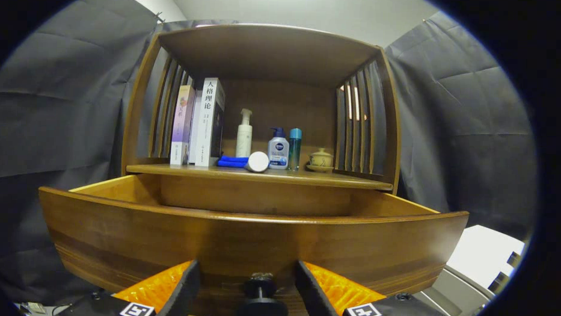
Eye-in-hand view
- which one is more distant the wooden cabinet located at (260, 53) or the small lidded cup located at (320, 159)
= small lidded cup
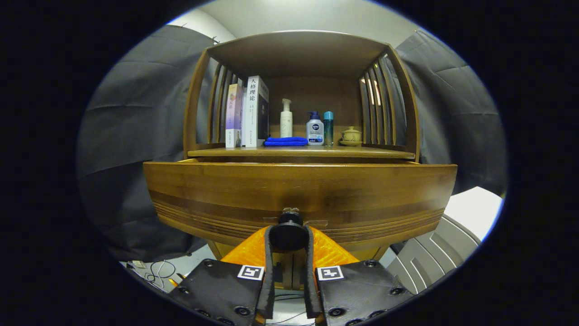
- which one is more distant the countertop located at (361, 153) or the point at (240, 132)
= point at (240, 132)
